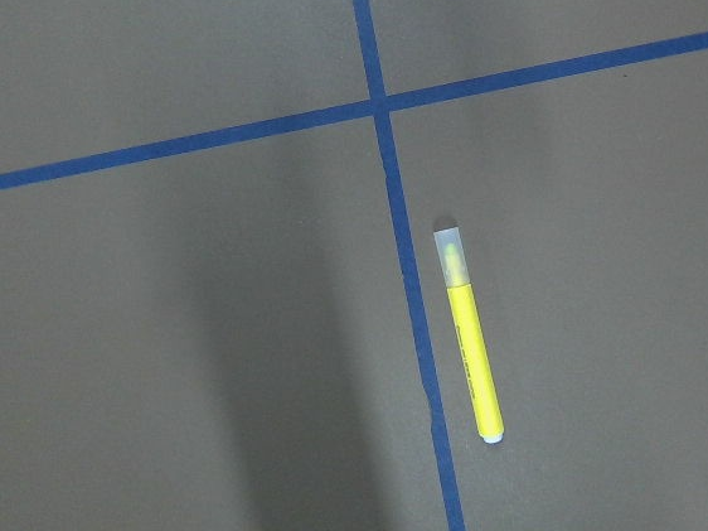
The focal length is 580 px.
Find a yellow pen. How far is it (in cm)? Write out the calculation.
Pixel: (449, 241)
Opposite edges: (445, 230), (494, 443)
Apparent size = √((494 - 445)² + (443 - 230)²) = 219 px
True size ≈ 13.4 cm
Distance from the camera = focal length · true size / apparent size = 580 · 13.4 / 219 = 35.5 cm
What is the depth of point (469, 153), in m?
0.36
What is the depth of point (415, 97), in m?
0.36
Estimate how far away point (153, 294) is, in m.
0.38
